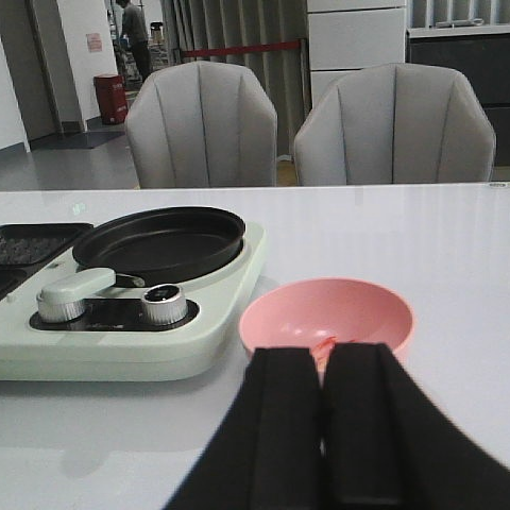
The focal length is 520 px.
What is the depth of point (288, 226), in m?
0.75
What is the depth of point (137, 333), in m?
0.39
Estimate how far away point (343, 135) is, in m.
1.34
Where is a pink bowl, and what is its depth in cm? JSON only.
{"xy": [299, 313], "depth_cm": 44.2}
